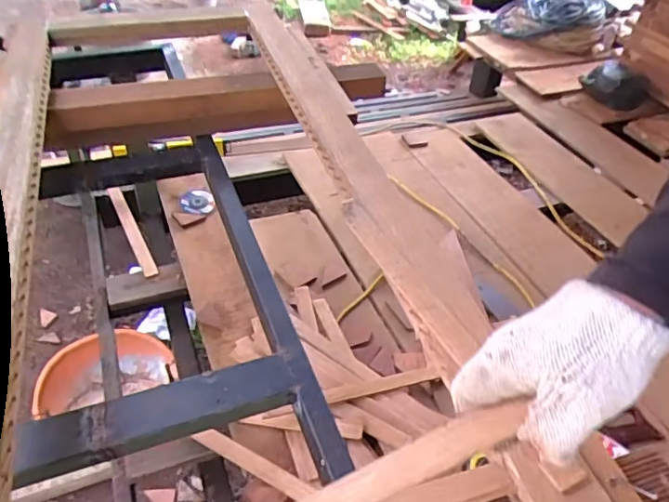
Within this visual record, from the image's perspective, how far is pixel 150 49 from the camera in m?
1.304

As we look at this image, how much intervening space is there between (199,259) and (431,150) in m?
0.806

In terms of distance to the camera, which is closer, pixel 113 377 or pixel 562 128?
pixel 113 377

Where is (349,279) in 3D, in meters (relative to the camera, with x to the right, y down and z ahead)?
(0.035, 0.066, 1.280)

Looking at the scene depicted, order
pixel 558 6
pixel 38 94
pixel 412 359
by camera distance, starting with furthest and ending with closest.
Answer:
pixel 558 6, pixel 412 359, pixel 38 94

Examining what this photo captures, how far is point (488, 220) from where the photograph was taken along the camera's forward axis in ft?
4.871

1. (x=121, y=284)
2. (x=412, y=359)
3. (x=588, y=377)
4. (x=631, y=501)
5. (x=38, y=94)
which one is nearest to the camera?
(x=588, y=377)

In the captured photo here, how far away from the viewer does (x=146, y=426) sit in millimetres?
590

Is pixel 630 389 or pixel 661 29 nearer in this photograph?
pixel 630 389

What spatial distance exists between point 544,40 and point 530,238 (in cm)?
123.4

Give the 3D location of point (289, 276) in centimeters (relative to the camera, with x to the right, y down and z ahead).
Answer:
(-10.4, 5.9, 127.5)

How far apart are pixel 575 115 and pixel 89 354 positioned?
184.1 centimetres

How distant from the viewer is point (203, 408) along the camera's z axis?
605mm

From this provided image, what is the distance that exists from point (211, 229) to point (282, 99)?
492mm

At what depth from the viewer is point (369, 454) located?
92.9 centimetres

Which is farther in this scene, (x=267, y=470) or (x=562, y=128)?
(x=562, y=128)

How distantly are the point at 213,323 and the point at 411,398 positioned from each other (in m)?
0.440

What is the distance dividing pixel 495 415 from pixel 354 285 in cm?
92.1

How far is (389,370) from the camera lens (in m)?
1.083

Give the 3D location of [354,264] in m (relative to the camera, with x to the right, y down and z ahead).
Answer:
(0.048, 0.032, 1.320)

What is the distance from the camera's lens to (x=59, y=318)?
2021 millimetres

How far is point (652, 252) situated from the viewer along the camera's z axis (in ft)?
1.064

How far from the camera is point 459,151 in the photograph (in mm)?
1738
